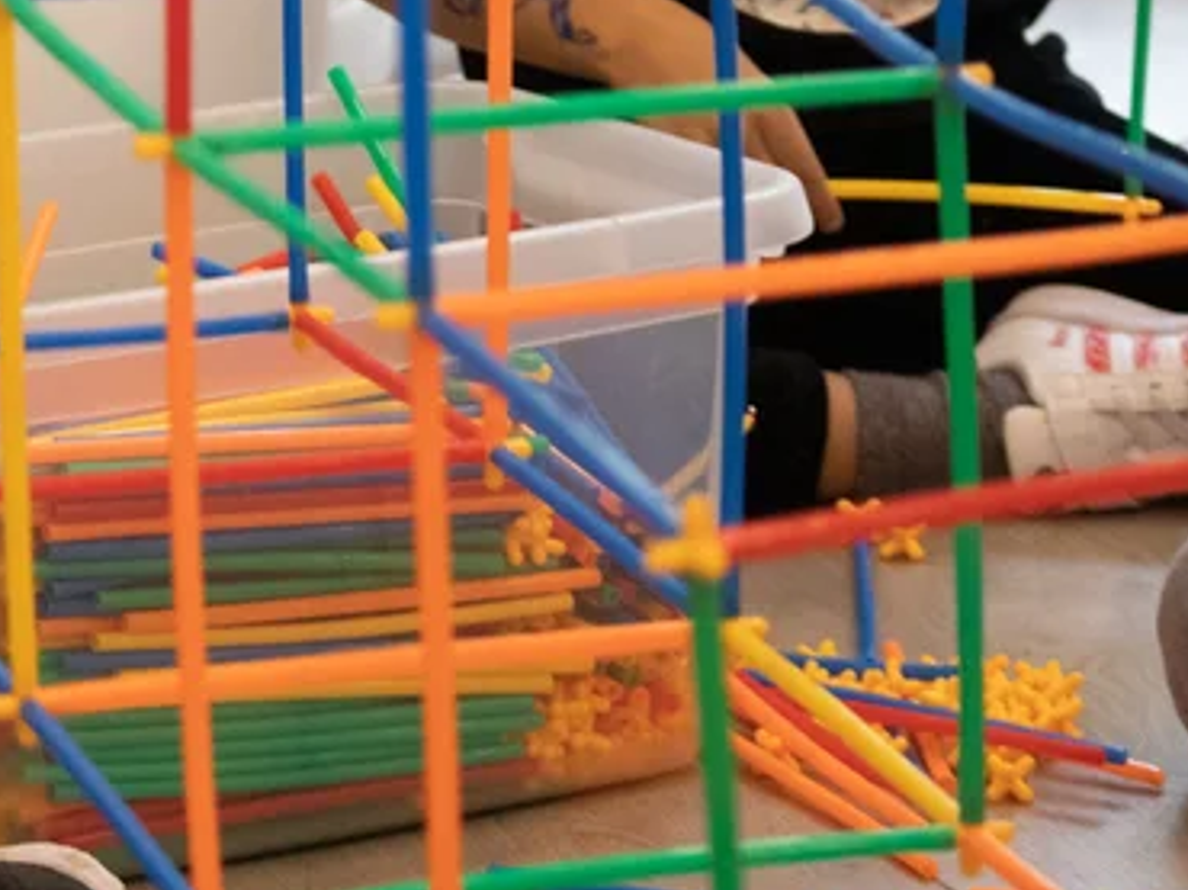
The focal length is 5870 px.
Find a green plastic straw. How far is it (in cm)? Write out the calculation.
Location: (595, 107)
Endpoints: (187, 142), (935, 78)
Apparent span = √((935 - 187)² + (142 - 78)²) = 751 px
Physical span ≈ 19.2 cm
Depth = focal length · physical span / apparent span = 5870 · 19.2 / 751 = 150.1 cm
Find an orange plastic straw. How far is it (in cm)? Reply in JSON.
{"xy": [862, 271], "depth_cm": 139.6}
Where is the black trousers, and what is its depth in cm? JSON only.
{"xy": [1147, 281], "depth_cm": 246.3}
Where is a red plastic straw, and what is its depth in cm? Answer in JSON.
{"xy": [1157, 483], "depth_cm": 132.4}
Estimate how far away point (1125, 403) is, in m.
2.344
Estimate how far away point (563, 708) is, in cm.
206.5
